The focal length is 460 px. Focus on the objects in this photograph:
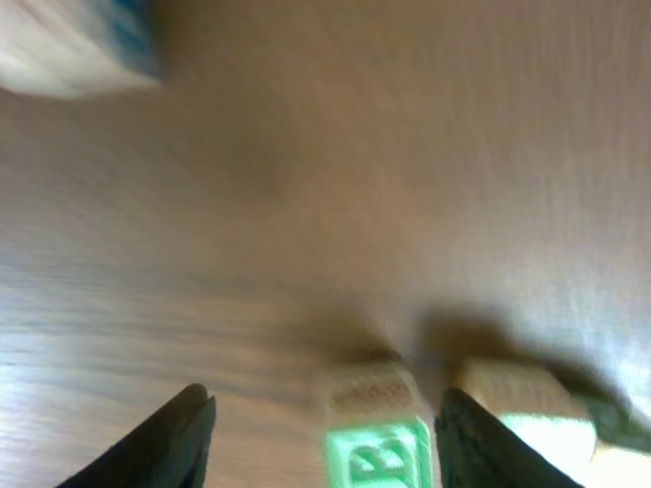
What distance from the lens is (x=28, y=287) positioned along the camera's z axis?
0.15 meters

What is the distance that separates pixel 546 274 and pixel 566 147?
1.59 inches

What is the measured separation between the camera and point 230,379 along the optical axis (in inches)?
6.19

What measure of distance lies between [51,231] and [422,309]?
0.12m

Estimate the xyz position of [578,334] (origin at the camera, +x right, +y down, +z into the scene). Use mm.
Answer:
(85, 31, 152)

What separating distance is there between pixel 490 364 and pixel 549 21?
10.8 centimetres

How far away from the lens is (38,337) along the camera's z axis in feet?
0.50

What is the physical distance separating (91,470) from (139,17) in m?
0.11

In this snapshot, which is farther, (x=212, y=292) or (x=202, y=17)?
(x=212, y=292)

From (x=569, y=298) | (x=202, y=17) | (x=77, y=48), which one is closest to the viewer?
(x=77, y=48)

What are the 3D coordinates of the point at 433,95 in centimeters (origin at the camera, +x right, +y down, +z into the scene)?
(3.2, -4.4, 13.4)

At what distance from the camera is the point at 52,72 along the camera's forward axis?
0.11 metres

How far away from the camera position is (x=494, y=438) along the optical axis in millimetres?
71

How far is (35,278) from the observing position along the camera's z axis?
14.8cm

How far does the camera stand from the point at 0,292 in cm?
14.9

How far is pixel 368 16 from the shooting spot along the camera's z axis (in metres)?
0.13

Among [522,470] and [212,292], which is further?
[212,292]

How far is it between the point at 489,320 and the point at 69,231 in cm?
14.0

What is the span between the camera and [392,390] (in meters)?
0.14

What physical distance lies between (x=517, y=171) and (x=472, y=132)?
19 millimetres

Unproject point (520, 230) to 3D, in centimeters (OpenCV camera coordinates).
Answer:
(6.1, -0.4, 14.4)

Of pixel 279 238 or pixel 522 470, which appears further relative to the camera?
pixel 279 238

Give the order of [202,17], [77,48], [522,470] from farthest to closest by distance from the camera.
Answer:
[202,17], [77,48], [522,470]
